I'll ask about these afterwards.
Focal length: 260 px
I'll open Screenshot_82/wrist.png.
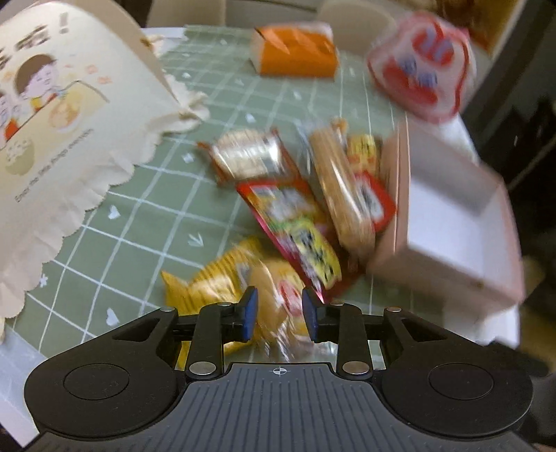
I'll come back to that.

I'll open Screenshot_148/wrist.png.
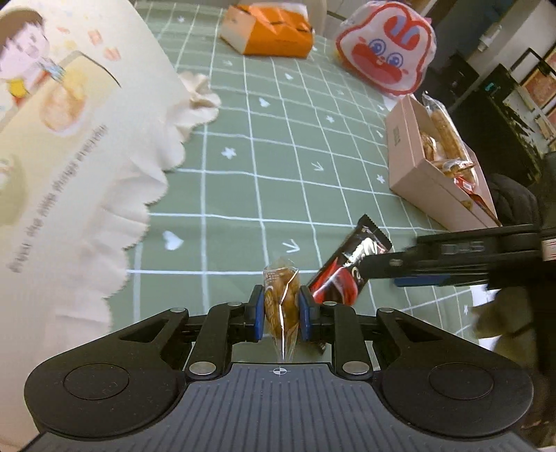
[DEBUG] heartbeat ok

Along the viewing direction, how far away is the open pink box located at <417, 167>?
It's 0.277 m away.
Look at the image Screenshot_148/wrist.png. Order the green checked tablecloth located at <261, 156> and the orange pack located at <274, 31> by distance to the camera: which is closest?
The green checked tablecloth sits closer.
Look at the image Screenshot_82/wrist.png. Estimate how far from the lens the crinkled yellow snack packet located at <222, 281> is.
It's roughly 0.190 m from the lens.
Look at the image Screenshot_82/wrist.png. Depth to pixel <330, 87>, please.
It's roughly 0.421 m from the lens.
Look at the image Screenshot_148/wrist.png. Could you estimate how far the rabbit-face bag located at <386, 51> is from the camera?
I'd say 0.407 m.
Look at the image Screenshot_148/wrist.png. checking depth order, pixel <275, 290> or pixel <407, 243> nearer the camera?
Pixel <275, 290> is the nearer one.
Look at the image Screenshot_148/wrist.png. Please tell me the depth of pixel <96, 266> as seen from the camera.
Around 0.146 m.
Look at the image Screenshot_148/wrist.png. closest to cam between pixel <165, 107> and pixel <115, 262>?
Closer: pixel <115, 262>
